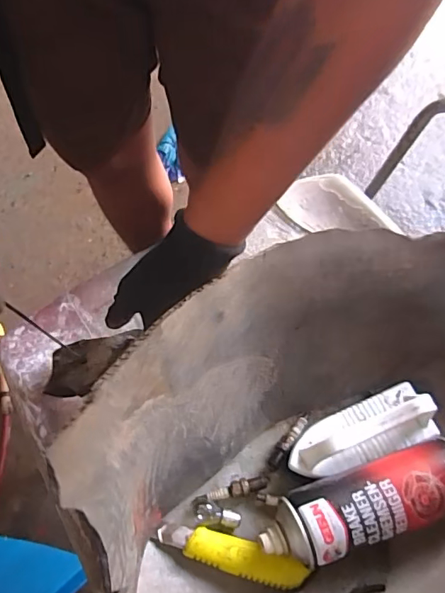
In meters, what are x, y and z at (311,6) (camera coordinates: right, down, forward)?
(0.046, -0.153, 0.286)

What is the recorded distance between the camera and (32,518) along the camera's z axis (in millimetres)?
807

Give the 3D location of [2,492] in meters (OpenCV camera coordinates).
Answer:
(-0.402, 0.359, 0.827)

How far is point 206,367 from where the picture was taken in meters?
0.42

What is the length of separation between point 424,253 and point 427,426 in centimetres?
16.3

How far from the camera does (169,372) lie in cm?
37.9

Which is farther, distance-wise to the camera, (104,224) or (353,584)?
(104,224)

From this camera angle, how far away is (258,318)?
452 millimetres

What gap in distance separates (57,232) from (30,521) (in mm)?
636

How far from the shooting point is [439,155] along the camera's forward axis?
1230 mm

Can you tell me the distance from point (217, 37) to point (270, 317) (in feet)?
0.76

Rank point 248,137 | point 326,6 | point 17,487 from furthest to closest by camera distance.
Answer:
point 17,487
point 248,137
point 326,6

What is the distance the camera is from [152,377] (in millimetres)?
364

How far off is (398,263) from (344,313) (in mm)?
64

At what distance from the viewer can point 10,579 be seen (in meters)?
0.67

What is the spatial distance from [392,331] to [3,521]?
73.6 cm

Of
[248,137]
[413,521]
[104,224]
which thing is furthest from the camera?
[104,224]

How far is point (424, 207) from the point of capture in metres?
1.17

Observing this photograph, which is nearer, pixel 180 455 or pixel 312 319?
pixel 180 455

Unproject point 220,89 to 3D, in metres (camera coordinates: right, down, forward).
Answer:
(-0.003, -0.168, 0.427)

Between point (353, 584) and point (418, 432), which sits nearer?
point (353, 584)

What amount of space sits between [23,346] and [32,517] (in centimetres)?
48.5

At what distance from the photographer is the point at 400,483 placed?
1.340 feet
